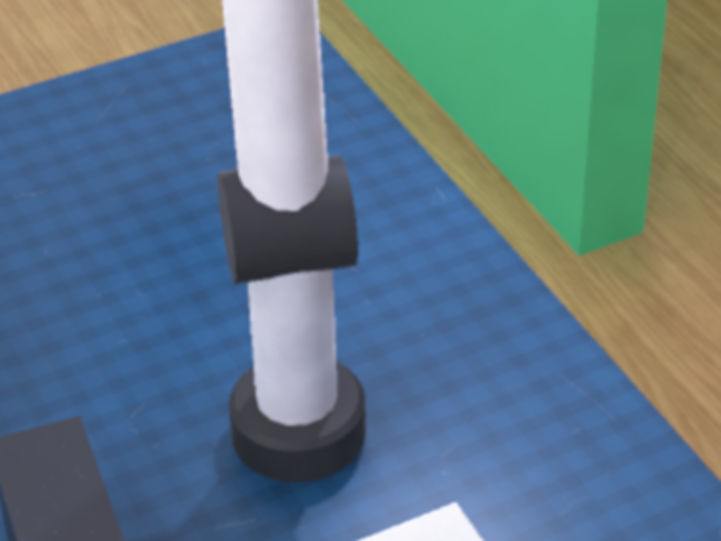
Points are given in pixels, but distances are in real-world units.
A straight line from the point at (482, 500) to the point at (211, 80) would be four hundred sixty-four millimetres long.
A string stretched from the point at (281, 128) to the point at (340, 412) would measure two hundred fourteen millimetres.
The point at (340, 412) sits one thousand one hundred fifty-nine millimetres from the camera.
The camera sees the point at (152, 431) at a depth of one thousand one hundred ninety-nine millimetres.
Measured from the camera, the point at (482, 500) is one thousand one hundred fifty-one millimetres away.
The picture puts the point at (211, 80) at a depth of one thousand four hundred seventy-two millimetres.
